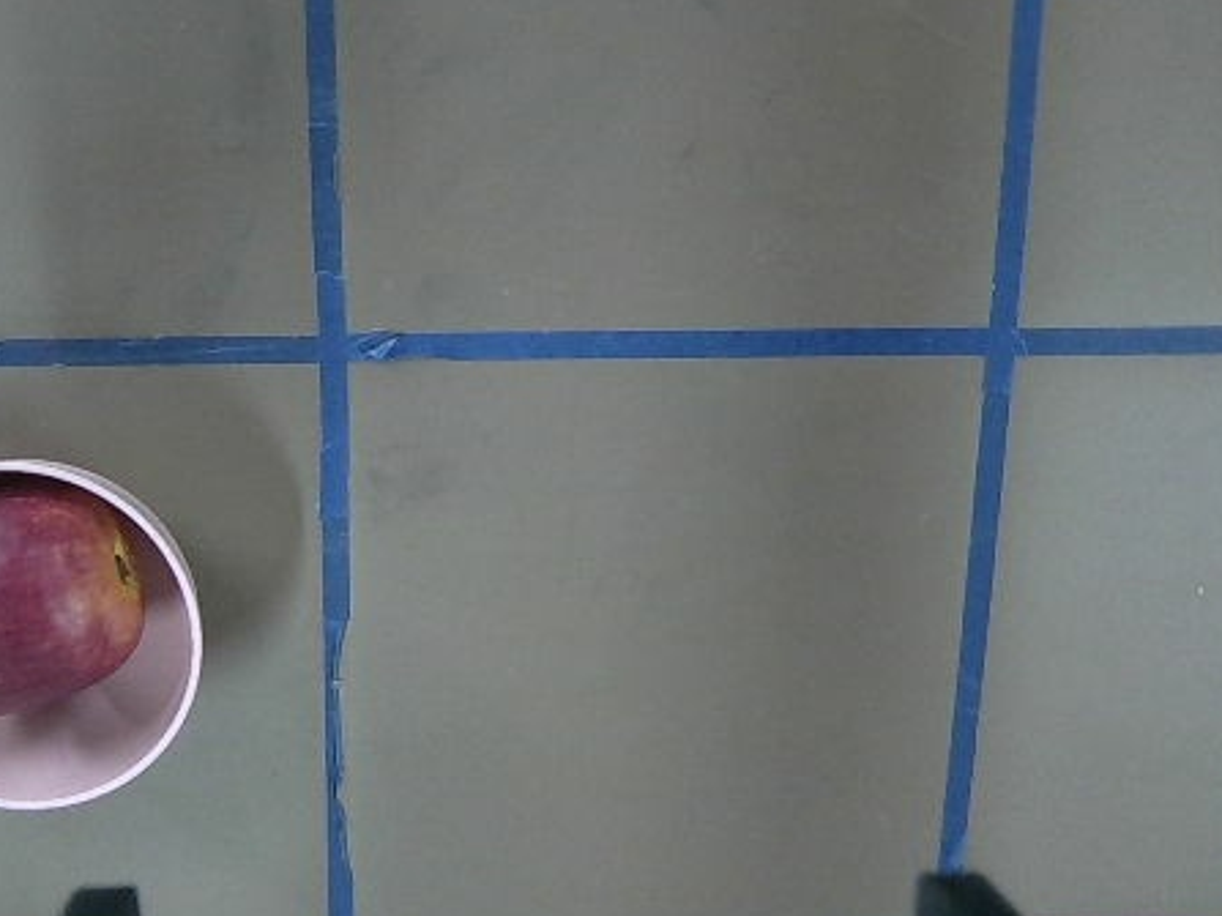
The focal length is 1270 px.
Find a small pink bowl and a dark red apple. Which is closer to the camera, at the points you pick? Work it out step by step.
Small pink bowl: at (83, 747), depth ≈ 44.2 cm
Dark red apple: at (12, 583), depth ≈ 39.5 cm
Compare the depths: 39.5 < 44.2
Closer: dark red apple
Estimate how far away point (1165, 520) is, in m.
0.458
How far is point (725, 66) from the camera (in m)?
0.423
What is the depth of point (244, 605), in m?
0.465
